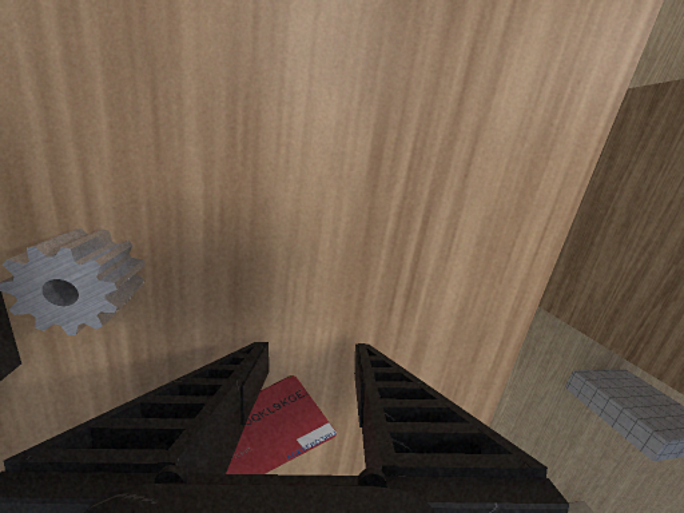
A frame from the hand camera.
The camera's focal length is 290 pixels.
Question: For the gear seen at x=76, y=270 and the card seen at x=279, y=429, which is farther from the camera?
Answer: The card.

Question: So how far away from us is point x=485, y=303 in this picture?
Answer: 15.5 centimetres.

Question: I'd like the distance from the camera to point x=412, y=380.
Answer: 9.0 centimetres.

